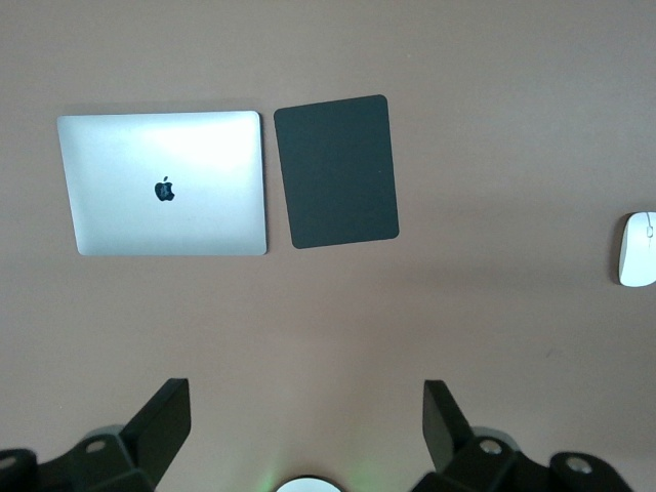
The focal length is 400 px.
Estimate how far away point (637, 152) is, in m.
0.56
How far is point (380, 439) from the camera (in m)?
0.69
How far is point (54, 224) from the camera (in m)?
0.63
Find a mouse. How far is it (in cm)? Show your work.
Position in the image: (639, 241)
Opposite edges: (637, 212), (637, 286)
Apparent size = 286 − 212 = 74 px
Actual size ≈ 11.1 cm
Depth = focal length × actual size / apparent size = 400 × 11.1 / 74 = 60.0 cm
